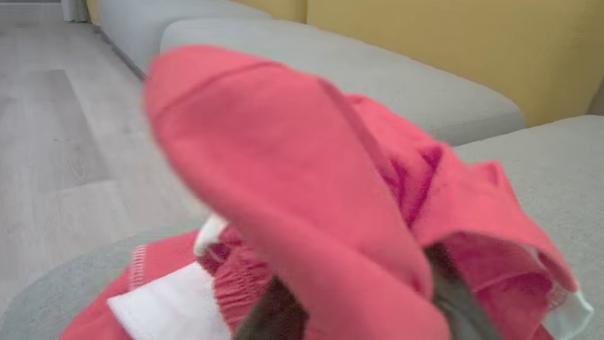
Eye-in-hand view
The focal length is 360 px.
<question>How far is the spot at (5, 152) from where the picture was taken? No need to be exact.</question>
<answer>125 cm</answer>
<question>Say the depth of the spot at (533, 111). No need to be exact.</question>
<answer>85 cm</answer>
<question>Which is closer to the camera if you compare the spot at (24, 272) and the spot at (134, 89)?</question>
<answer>the spot at (24, 272)</answer>
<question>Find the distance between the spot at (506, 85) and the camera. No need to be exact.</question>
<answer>90 cm</answer>
